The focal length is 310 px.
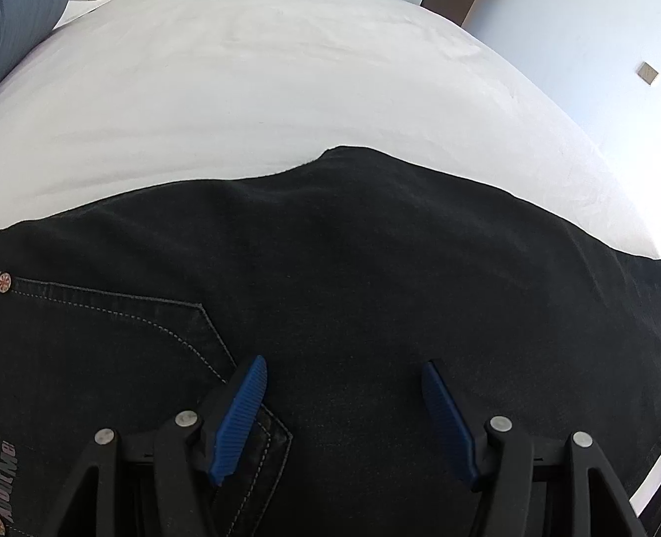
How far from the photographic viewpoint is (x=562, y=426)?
0.116 m

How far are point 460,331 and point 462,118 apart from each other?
0.243 m

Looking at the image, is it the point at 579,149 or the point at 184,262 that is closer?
the point at 184,262

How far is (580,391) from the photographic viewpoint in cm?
12.7

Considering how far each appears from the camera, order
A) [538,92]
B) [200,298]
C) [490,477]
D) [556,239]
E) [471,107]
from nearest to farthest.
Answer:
1. [490,477]
2. [200,298]
3. [556,239]
4. [471,107]
5. [538,92]

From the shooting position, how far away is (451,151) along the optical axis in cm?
23.2

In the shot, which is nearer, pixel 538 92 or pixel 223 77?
pixel 223 77

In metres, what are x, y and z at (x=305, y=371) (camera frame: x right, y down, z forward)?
(-0.010, 0.039, 0.114)

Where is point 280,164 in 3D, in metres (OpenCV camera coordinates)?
(-0.031, -0.065, 0.183)

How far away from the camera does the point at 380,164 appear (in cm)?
17.9

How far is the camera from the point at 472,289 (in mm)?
148

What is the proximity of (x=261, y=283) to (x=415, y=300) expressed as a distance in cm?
7.0

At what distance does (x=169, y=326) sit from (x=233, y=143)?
12.6 centimetres

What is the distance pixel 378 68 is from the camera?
293mm

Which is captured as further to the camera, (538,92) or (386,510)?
(538,92)

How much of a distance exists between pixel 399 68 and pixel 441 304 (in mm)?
311

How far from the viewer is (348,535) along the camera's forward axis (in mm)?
83

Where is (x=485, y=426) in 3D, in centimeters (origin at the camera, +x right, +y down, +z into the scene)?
(4.1, 4.2, 6.7)

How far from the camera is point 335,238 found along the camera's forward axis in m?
0.145

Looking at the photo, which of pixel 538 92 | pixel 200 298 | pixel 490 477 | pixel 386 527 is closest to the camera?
pixel 490 477

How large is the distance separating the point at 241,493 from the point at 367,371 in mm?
71

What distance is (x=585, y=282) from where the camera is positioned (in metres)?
0.173

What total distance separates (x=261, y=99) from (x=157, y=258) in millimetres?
159
